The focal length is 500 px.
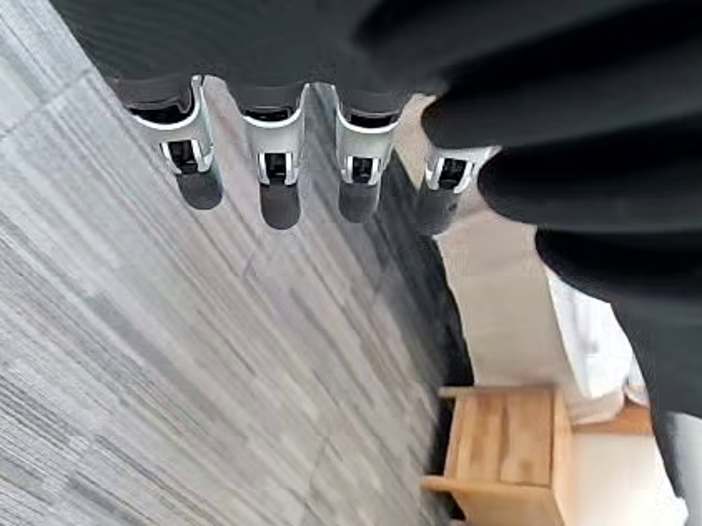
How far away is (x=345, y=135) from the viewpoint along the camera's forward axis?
162 mm

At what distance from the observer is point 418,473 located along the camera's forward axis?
167.7 cm

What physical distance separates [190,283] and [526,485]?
1.207 meters

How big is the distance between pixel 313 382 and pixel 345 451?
0.788ft

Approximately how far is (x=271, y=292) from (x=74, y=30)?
1.025m

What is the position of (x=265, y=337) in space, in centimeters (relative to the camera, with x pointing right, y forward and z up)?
(-17.9, 106.5, -15.6)

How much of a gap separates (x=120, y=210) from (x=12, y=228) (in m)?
0.156

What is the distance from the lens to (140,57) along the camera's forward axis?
8.2 cm

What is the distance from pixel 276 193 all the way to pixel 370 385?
131.4 centimetres

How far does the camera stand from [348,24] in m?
0.064

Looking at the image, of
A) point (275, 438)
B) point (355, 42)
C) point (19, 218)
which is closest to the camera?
point (355, 42)

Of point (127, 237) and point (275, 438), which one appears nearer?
point (127, 237)

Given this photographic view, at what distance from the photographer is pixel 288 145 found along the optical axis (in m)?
0.161

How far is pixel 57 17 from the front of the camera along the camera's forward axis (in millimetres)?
733

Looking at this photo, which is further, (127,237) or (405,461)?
(405,461)

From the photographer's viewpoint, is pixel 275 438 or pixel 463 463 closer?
pixel 275 438

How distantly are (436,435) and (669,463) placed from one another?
1796 millimetres

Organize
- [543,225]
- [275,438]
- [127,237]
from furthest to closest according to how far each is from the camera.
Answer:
[275,438], [127,237], [543,225]

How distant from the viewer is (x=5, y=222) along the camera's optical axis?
674mm

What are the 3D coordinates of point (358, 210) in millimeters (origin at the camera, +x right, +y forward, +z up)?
(3, 202, 21)

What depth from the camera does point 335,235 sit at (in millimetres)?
1328

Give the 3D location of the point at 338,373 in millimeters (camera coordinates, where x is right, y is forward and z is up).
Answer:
(-30, 1301, -288)

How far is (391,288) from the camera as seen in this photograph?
62.86 inches
